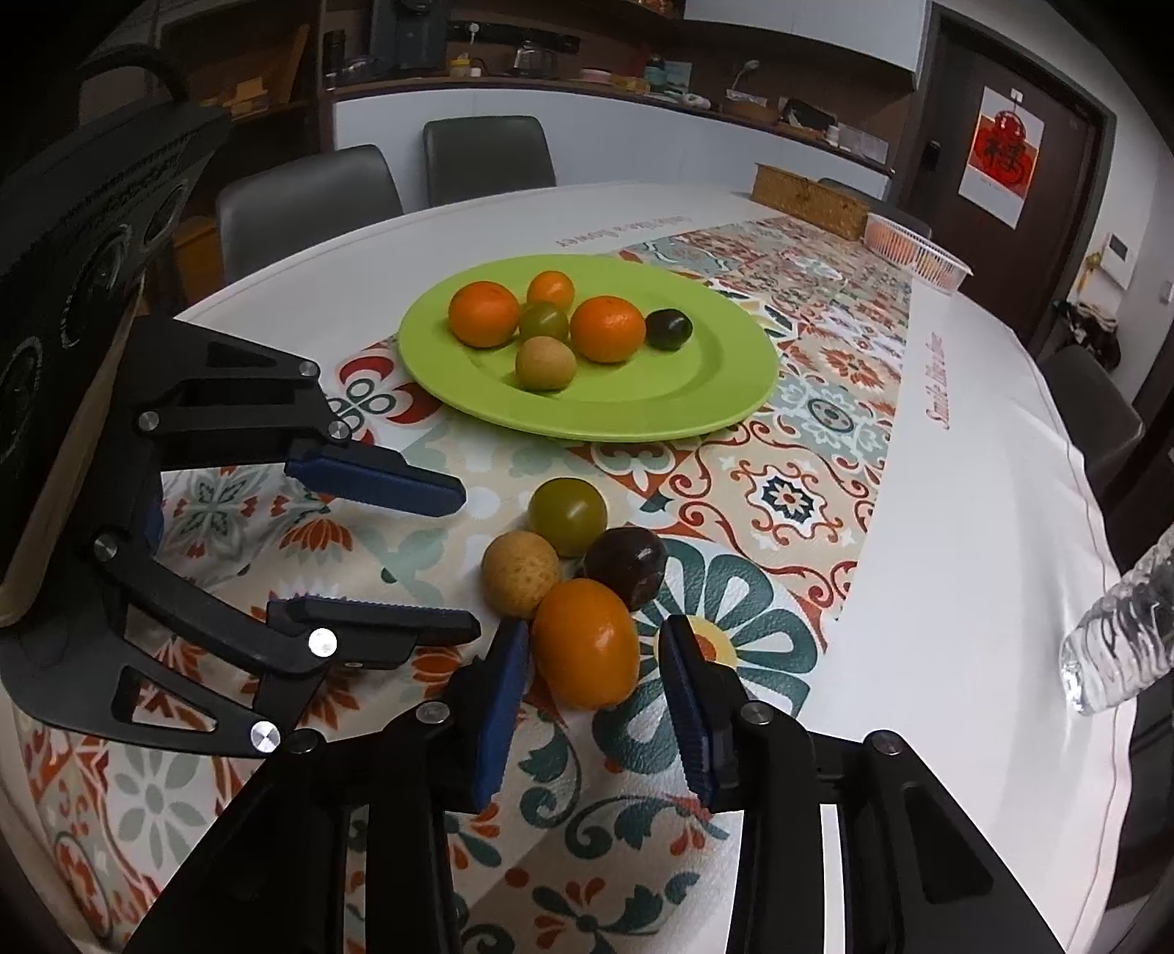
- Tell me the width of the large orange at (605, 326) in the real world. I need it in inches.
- Approx. 1.5 in
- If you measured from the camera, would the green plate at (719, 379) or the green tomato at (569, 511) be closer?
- The green tomato
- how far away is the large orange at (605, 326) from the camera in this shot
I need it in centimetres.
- Approx. 21.4 cm
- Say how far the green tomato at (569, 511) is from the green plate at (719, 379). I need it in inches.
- Approx. 5.0 in
